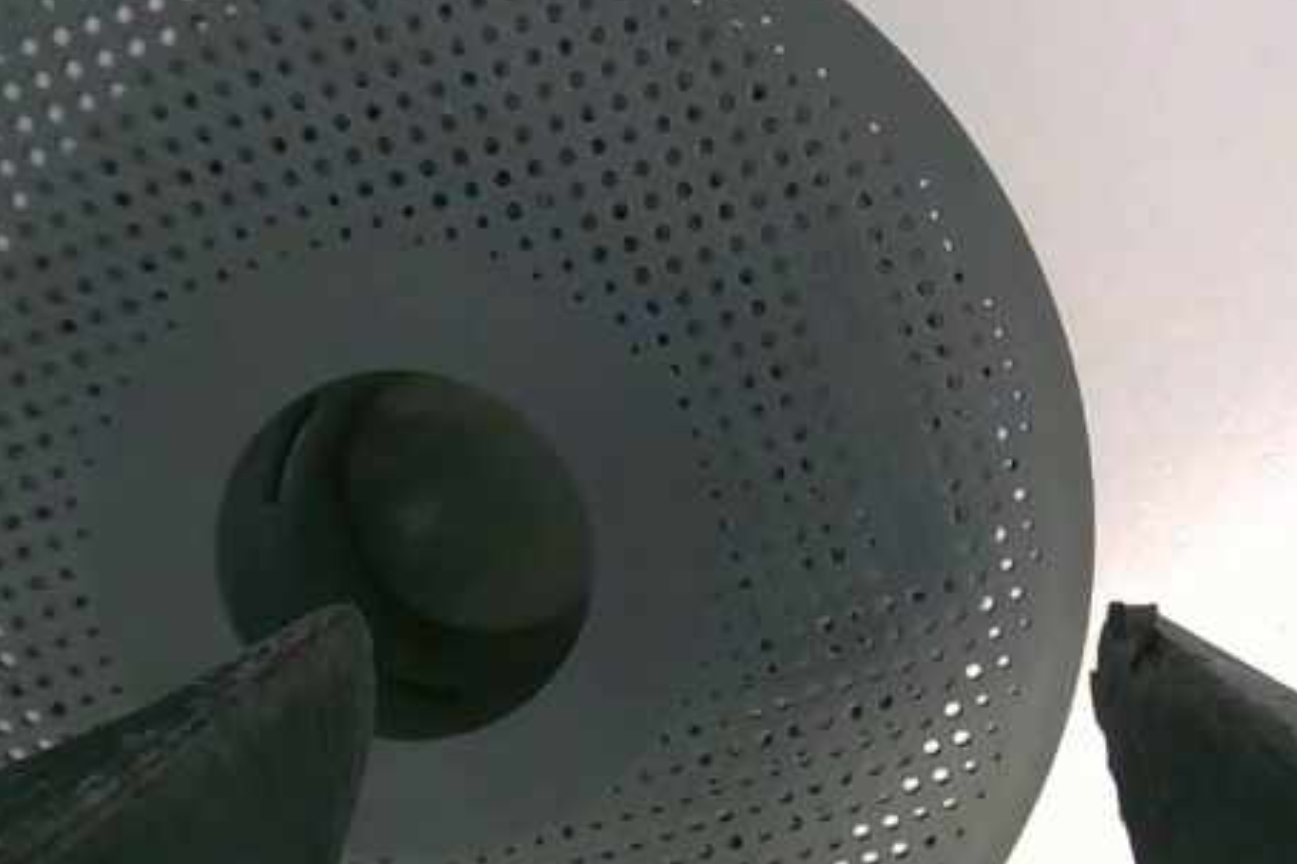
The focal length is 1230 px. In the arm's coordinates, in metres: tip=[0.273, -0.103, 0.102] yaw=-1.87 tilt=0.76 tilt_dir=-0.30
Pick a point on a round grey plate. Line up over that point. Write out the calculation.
Round grey plate: at (671, 223)
Where the gripper would land: (732, 578)
Gap right in the image: about -0.008 m
Gap up in the image: about 0.051 m
Image right, in the arm's axes = (cos(yaw), sin(yaw)) = (cos(-1.87), sin(-1.87)) = (-0.295, -0.956)
Image up, in the arm's axes = (-sin(yaw), cos(yaw)) = (0.956, -0.295)
Move = gap right * image right + gap up * image up = -0.008 * (-0.295, -0.956) + 0.051 * (0.956, -0.295) = (0.051, -0.007) m
Target = tip + move = (0.273, -0.103) + (0.051, -0.007) = (0.324, -0.110) m
Length of the move = sqrt(0.051^2 + (-0.007)^2) = 0.051 m
Already lined up (within 0.02 m)? 0.051 >= 0.02, so no
